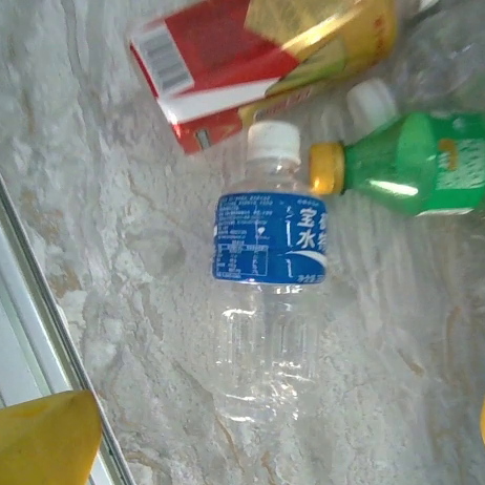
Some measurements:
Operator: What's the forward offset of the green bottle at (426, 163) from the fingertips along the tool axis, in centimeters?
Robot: 14.8 centimeters.
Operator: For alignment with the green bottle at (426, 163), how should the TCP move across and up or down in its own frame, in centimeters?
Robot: 7.4 centimeters right and 2.2 centimeters up.
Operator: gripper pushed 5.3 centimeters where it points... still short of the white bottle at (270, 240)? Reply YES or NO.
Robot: YES.
